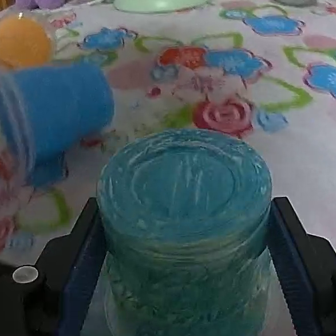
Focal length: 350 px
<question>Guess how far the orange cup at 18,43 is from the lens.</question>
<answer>29.9 cm</answer>
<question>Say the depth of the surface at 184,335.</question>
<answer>10.5 cm</answer>
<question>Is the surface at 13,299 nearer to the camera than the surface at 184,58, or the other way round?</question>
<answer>the surface at 13,299</answer>
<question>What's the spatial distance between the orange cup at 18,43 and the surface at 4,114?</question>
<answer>13.8 cm</answer>
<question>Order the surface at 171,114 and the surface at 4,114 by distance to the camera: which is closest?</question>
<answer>the surface at 4,114</answer>
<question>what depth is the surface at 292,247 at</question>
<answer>8.8 cm</answer>
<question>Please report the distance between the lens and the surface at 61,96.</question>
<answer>22.0 cm</answer>
